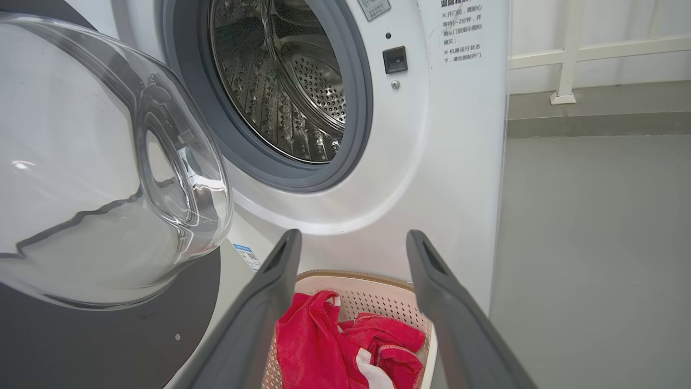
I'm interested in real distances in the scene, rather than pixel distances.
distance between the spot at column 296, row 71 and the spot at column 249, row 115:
0.185 meters.
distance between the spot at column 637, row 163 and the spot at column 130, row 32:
1.195 meters.
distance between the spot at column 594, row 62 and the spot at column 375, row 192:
1.047 meters.
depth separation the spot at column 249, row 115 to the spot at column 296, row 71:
0.092 meters.
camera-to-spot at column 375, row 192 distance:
0.375 meters.
